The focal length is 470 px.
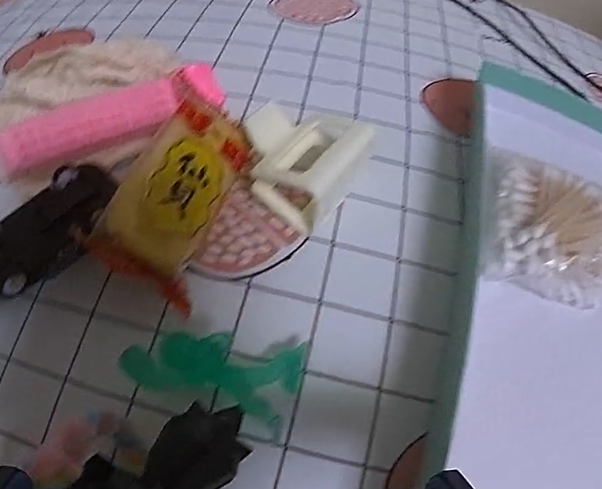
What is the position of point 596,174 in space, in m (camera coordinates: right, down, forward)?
(0.181, -0.051, 0.245)

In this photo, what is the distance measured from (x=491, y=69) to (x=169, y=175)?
0.197 m

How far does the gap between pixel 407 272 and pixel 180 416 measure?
4.43 inches

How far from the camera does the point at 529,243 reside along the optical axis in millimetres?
177

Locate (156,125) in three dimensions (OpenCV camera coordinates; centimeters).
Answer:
(-6.3, -5.6, 20.2)

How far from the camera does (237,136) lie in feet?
0.660

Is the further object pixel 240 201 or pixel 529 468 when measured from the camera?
pixel 240 201

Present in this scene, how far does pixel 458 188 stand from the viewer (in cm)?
22.9

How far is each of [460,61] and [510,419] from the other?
243 mm

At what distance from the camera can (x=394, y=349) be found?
17.7 cm

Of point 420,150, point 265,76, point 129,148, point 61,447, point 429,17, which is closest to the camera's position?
point 61,447

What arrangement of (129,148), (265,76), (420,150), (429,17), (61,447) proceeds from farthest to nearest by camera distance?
1. (429,17)
2. (265,76)
3. (420,150)
4. (129,148)
5. (61,447)

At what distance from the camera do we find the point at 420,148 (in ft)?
0.799

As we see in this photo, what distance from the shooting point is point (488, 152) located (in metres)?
0.220

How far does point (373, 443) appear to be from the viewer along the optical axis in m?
0.155

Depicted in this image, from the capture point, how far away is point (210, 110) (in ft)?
0.640

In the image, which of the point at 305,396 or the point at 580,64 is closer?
the point at 305,396

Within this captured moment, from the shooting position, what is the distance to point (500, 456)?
15.2 centimetres

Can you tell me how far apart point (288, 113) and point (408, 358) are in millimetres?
145

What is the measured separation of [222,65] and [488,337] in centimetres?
21.4

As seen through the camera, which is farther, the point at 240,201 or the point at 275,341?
the point at 240,201

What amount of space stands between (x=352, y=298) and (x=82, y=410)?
11.4 cm

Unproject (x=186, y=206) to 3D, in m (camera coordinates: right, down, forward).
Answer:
(-0.042, -0.015, 0.171)
